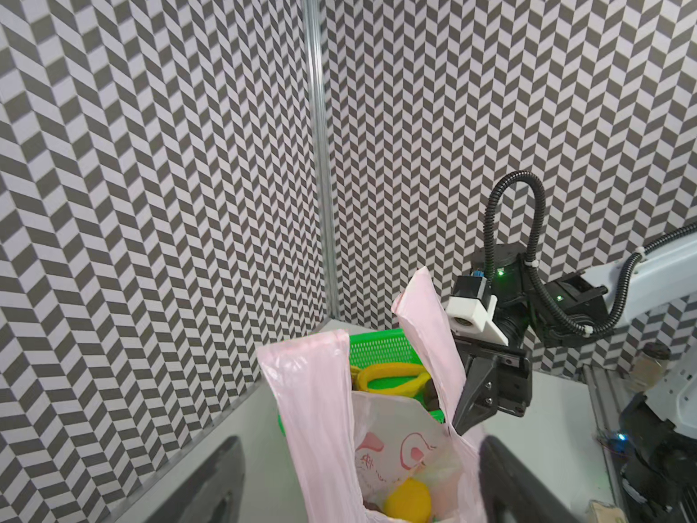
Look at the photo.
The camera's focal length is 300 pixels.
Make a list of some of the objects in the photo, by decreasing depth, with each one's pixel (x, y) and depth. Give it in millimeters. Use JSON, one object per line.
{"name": "green plastic basket", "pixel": [367, 349], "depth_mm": 724}
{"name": "yellow banana", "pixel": [411, 389], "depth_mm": 654}

